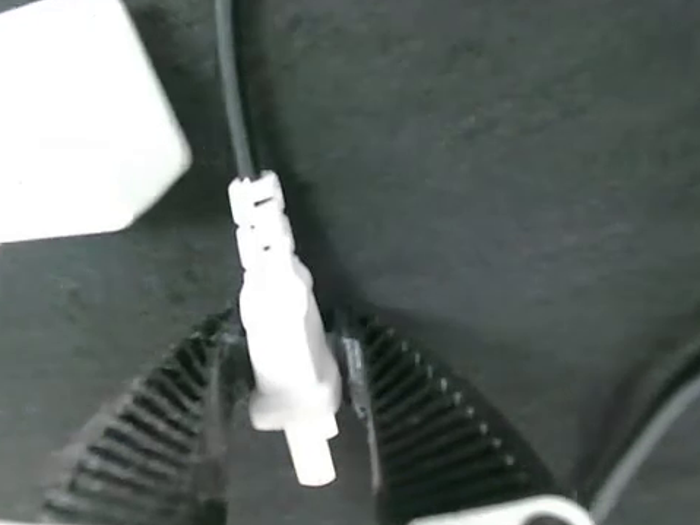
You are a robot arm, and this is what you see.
Q1. Please estimate how far the black cloth near (x=577, y=111) lies from the point at (x=259, y=50).
(A) 49 mm
(B) 76 mm
(C) 118 mm
A1. (A)

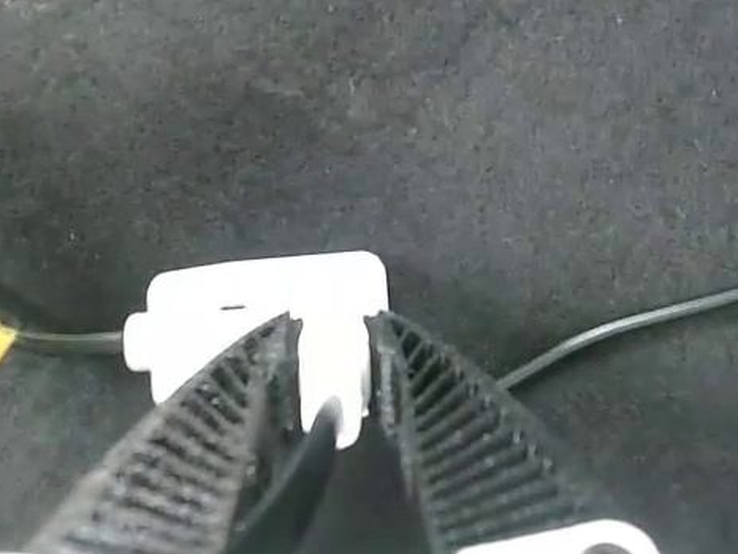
Q2. Please estimate how far the white two-prong plug near (x=339, y=390) lies from the white outlet socket near (x=260, y=303).
(A) 16 mm
(B) 30 mm
A2. (B)

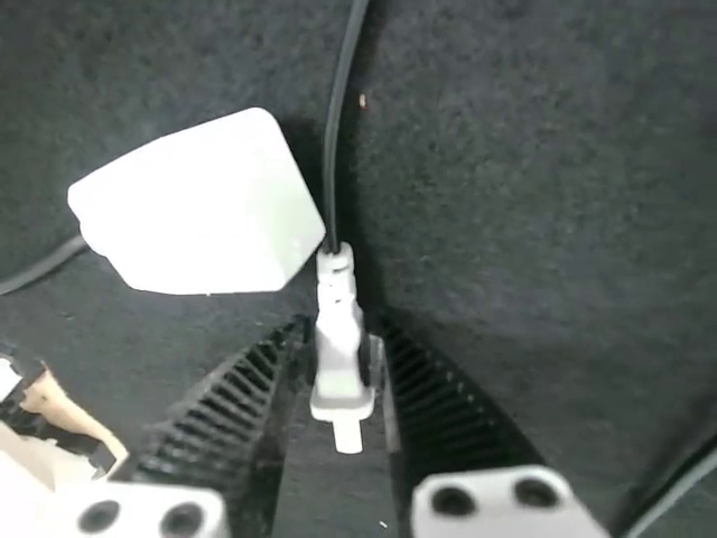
Q3. Please estimate how far the smooth white outlet block near (x=196, y=206) lies from the point at (x=276, y=314).
(A) 51 mm
(B) 26 mm
A3. (A)

